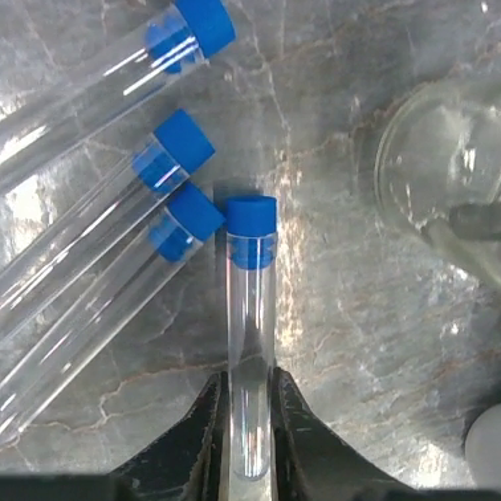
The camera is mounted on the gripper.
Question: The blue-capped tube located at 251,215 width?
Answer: 13 mm

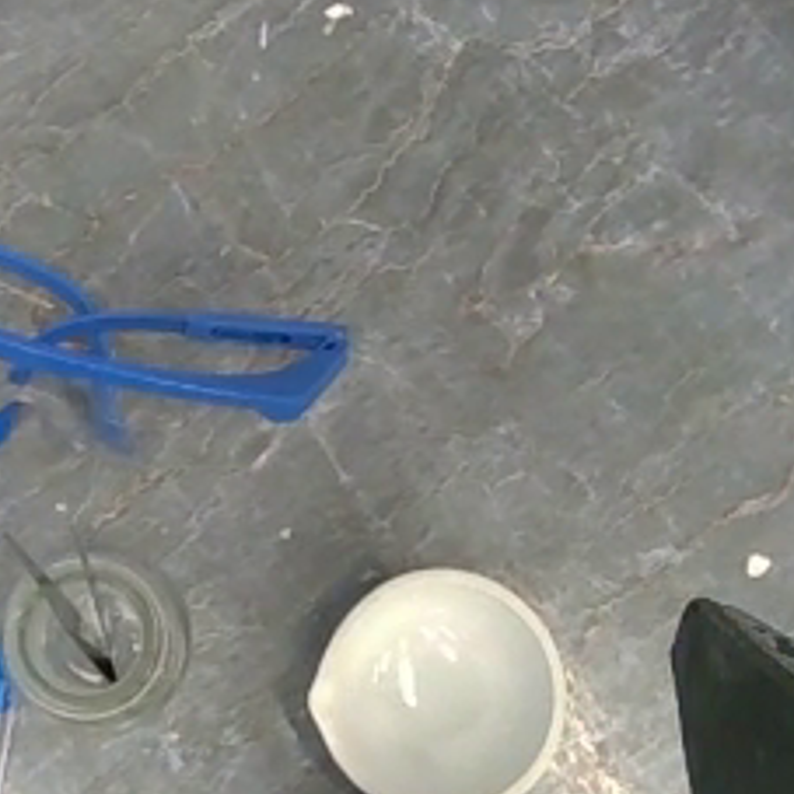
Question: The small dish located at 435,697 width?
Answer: 65 mm

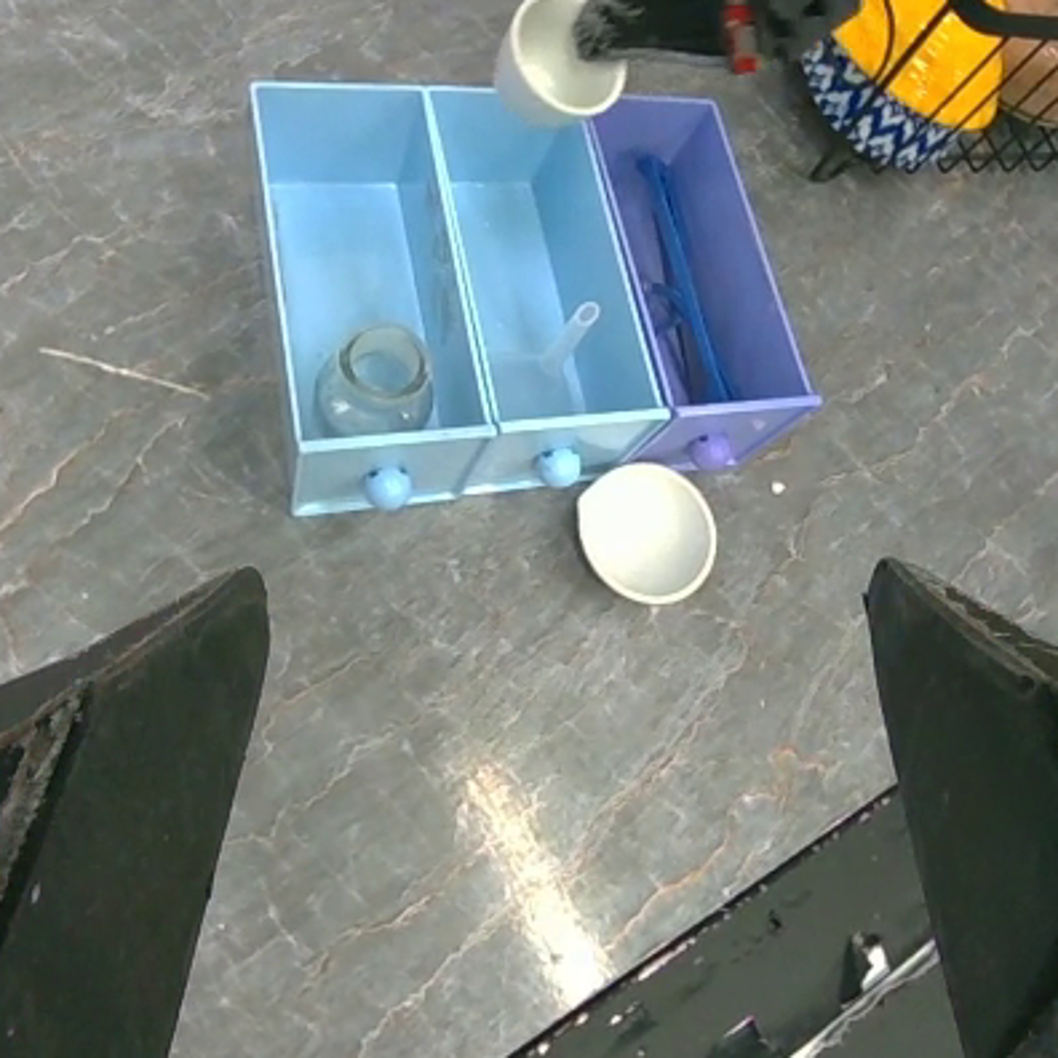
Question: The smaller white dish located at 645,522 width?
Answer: 65 mm

